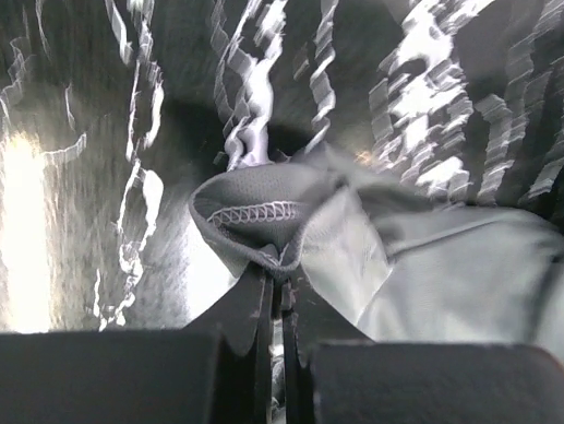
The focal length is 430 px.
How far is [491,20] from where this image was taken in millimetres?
248

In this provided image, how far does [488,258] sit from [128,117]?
22.6 cm

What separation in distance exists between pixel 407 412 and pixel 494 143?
0.931ft

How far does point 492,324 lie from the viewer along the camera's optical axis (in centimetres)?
26.4

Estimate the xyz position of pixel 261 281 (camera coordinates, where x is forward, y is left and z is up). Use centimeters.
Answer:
(11.2, 0.5, -1.8)

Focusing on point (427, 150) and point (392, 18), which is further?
point (427, 150)

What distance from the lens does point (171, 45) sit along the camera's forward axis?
196 millimetres

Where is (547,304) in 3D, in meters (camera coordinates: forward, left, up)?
(0.264, -0.167, -0.058)

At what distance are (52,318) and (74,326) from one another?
0.037 feet

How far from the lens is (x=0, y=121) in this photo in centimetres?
18.3

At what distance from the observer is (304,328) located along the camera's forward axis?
8.2 cm

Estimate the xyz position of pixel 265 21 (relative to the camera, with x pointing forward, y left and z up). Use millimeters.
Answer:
(207, 8, 93)

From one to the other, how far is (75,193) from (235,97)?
0.090m

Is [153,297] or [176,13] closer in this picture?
[176,13]

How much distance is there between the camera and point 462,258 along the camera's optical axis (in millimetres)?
267

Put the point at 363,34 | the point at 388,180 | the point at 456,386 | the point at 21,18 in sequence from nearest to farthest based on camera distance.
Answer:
the point at 456,386 < the point at 21,18 < the point at 363,34 < the point at 388,180

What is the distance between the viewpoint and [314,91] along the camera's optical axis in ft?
0.739

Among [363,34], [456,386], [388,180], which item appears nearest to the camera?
[456,386]

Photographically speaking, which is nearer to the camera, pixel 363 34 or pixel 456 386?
pixel 456 386

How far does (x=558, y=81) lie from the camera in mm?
278

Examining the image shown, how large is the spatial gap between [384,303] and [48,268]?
0.191m

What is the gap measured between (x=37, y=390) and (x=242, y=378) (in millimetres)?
21

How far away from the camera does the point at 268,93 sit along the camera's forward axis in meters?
0.218
